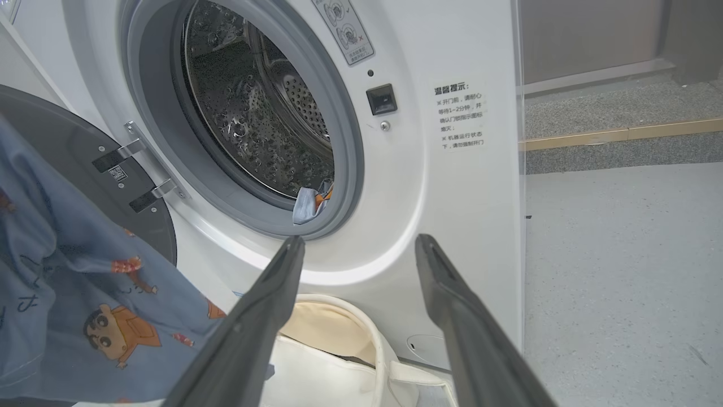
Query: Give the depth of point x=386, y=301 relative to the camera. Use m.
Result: 0.389
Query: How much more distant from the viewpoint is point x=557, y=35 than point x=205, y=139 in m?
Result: 0.411
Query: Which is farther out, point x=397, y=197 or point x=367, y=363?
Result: point x=367, y=363
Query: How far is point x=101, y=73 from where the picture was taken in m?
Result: 0.359
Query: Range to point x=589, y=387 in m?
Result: 0.402
